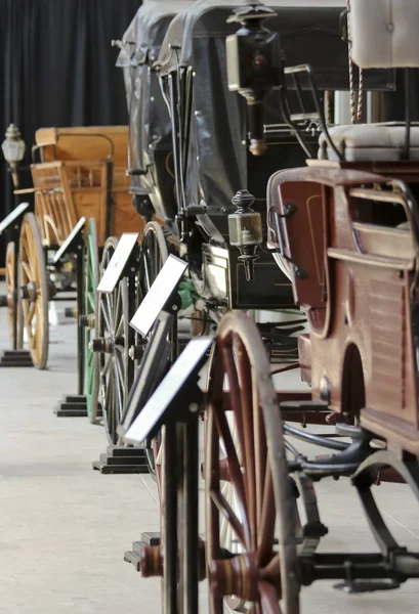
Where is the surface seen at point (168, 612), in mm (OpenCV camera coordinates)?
(-84, 627, 4244)

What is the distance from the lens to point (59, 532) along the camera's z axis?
6.89m

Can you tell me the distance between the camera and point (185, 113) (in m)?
9.44

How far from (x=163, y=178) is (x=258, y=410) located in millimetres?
7661

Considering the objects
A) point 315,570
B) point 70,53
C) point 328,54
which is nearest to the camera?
point 315,570

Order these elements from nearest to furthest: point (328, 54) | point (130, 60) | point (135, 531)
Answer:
1. point (135, 531)
2. point (328, 54)
3. point (130, 60)

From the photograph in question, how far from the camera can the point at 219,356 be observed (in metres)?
4.22

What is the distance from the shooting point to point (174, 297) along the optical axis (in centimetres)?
625

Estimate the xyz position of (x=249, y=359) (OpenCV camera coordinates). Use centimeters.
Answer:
(8, 10, 393)

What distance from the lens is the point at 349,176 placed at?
415 cm

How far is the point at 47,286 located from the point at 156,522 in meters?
4.93

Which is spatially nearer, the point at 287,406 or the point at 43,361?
the point at 287,406

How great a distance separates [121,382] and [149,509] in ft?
3.55

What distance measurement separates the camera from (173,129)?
9722 millimetres

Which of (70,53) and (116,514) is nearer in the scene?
(116,514)

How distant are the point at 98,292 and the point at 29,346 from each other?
562 centimetres

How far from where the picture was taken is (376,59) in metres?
4.93

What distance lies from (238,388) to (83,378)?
22.2ft

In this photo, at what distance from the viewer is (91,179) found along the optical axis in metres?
14.5

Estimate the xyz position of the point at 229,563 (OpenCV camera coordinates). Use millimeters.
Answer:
(38, 480, 3876)

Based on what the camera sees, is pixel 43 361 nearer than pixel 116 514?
No

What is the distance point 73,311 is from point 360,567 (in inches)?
306

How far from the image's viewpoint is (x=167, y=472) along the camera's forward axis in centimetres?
426
